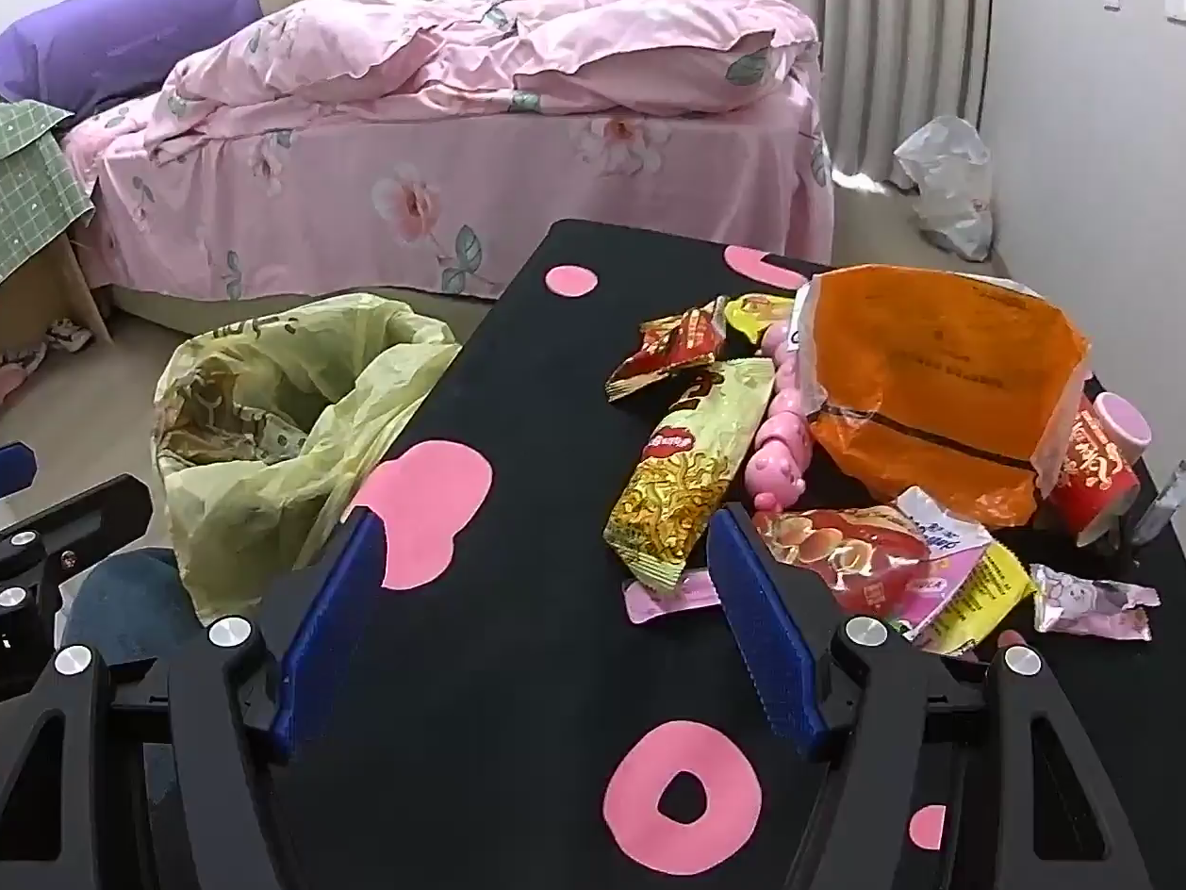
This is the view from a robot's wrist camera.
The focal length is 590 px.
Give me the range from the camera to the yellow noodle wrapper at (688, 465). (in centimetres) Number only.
24.5
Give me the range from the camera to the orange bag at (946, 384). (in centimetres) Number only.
23.3
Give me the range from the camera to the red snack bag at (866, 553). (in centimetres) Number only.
19.1
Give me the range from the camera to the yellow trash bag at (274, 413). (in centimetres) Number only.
43.4
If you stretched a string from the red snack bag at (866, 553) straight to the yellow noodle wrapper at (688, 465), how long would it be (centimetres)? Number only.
8.7
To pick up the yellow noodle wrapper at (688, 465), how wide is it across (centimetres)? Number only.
4.1
